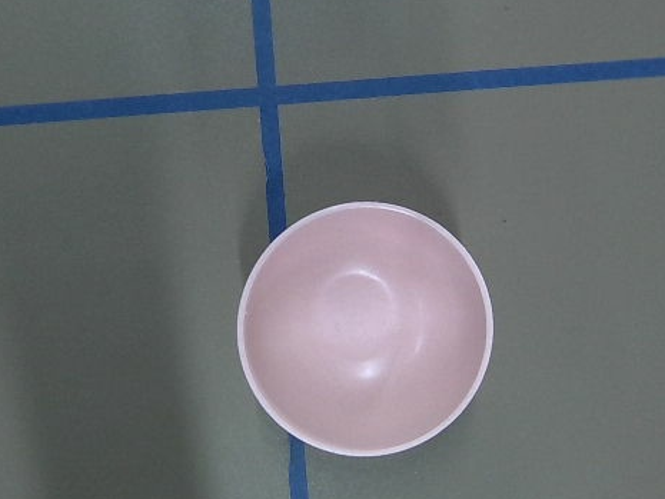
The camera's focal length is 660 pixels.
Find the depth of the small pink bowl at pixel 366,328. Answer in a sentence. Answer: The depth of the small pink bowl at pixel 366,328 is 0.364 m.
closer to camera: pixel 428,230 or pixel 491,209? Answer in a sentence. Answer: Between pixel 428,230 and pixel 491,209, the one closer to the camera is pixel 428,230.
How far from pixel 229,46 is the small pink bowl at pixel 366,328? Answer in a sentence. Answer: The Euclidean distance from the small pink bowl at pixel 366,328 to pixel 229,46 measures 0.172 m.
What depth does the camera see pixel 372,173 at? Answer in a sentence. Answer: Pixel 372,173 is at a depth of 0.372 m.
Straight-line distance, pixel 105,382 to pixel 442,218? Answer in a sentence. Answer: The real-world distance between pixel 105,382 and pixel 442,218 is approximately 0.211 m.
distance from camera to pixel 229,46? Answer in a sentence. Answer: Measured from the camera, pixel 229,46 is 0.363 m away.
